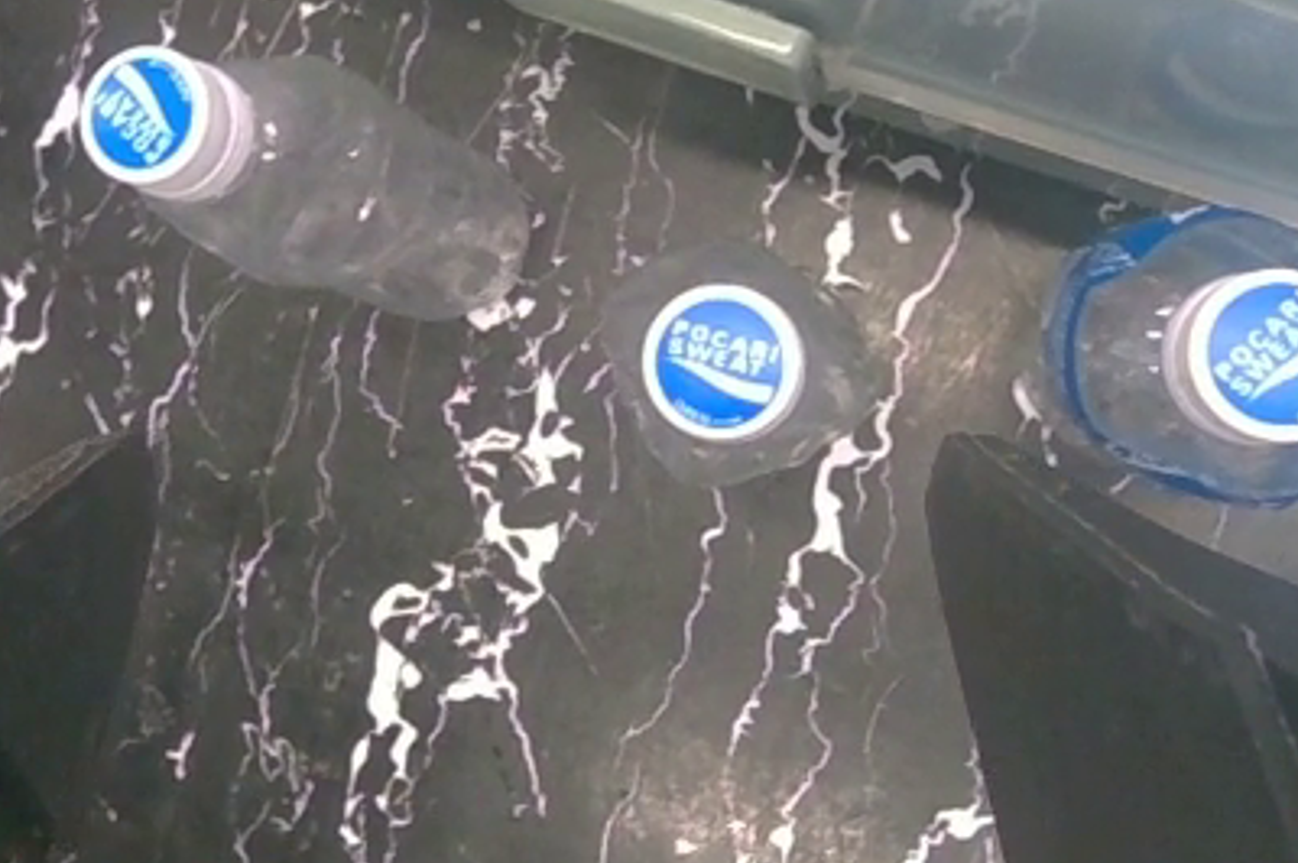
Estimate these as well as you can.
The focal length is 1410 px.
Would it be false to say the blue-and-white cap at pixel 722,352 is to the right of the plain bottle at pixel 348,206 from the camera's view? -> no
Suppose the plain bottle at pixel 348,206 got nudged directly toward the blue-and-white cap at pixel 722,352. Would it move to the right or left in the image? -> right
